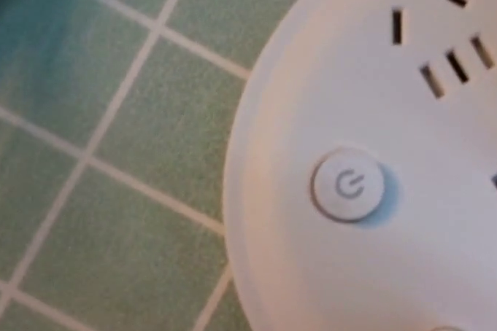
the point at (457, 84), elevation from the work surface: 3.1 centimeters
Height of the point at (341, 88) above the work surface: 3.1 centimeters
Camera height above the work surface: 17.1 centimeters
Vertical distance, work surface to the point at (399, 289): 3.1 centimeters
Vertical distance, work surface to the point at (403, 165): 3.2 centimeters
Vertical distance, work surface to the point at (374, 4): 3.0 centimeters
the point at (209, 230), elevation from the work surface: 0.0 centimeters
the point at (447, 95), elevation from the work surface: 3.1 centimeters
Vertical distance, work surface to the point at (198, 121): 0.0 centimeters
